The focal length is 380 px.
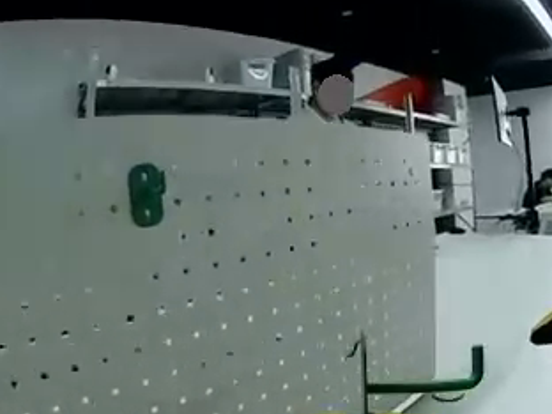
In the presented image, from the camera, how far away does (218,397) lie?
285 millimetres

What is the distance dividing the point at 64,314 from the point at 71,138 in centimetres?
11.6

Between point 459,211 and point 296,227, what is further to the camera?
point 459,211

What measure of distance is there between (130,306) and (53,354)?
6.9 cm

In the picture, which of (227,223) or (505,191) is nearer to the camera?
(227,223)

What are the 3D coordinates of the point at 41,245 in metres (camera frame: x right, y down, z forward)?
(-0.160, 0.021, 0.216)

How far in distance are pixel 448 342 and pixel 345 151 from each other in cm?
46.9

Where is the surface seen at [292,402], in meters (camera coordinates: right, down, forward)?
(0.010, 0.189, 0.330)

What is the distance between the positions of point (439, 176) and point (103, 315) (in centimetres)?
435.7

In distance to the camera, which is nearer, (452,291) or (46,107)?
(452,291)

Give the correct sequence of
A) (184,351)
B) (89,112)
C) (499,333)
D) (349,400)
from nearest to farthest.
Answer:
(184,351) → (349,400) → (499,333) → (89,112)

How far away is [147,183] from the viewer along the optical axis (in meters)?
0.261

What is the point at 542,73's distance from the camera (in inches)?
164.36

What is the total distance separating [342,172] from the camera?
376 mm

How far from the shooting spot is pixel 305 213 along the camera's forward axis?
347 millimetres

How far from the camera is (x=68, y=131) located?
227 millimetres

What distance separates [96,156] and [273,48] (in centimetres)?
350.8

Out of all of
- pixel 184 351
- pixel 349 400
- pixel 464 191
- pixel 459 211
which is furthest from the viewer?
pixel 464 191

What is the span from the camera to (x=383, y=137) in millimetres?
415

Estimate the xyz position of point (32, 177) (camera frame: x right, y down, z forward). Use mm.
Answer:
(-165, -23, 212)

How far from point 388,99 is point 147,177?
4519 mm

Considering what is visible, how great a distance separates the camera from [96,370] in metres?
0.231

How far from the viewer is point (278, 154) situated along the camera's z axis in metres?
0.330
